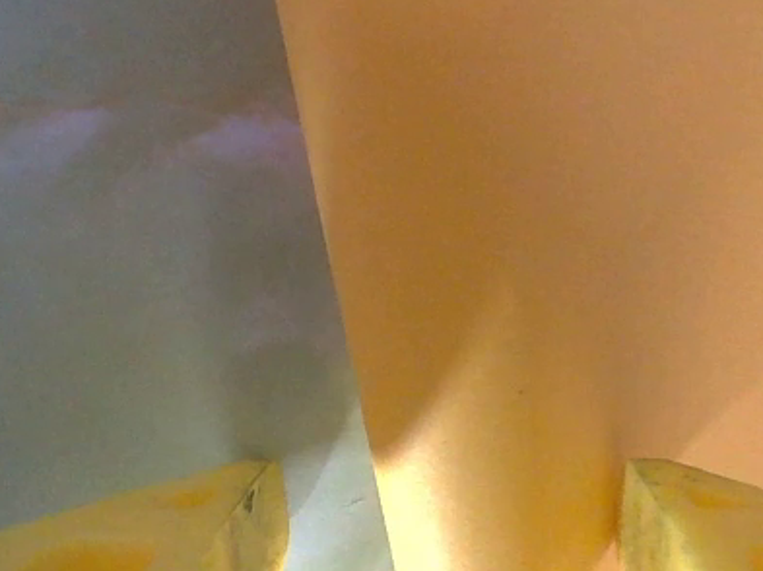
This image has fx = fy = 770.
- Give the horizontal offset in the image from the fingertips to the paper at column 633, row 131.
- right by 22 mm
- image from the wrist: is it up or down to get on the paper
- up
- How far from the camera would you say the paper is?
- about 92 mm
